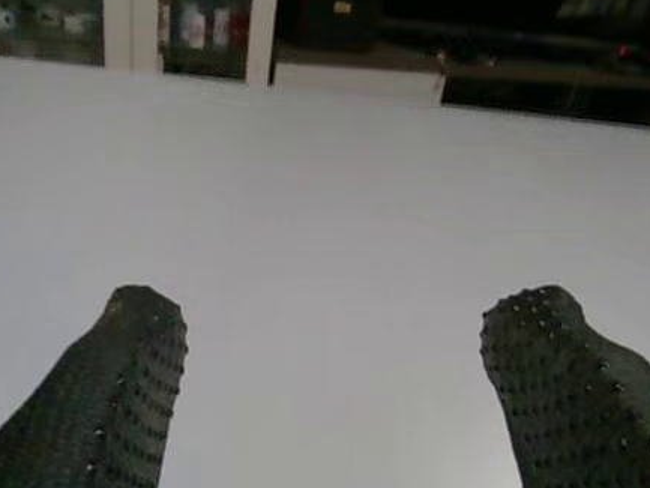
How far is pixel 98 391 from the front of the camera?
0.221ft

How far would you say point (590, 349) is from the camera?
0.08 meters

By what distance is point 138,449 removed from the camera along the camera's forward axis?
0.07 meters

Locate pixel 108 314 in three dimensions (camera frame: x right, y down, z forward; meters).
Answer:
(-0.032, 0.011, 0.088)

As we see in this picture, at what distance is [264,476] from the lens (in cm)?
19.2

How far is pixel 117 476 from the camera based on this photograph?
6.6 cm

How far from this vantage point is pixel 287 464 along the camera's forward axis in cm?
19.8

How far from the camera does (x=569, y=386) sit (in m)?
0.08

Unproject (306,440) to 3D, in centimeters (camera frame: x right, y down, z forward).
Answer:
(-0.7, 6.9, 20.9)

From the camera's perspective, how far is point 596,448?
0.239 ft

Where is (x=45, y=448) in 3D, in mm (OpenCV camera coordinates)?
(-29, 21, 60)

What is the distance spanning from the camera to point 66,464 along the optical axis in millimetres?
59
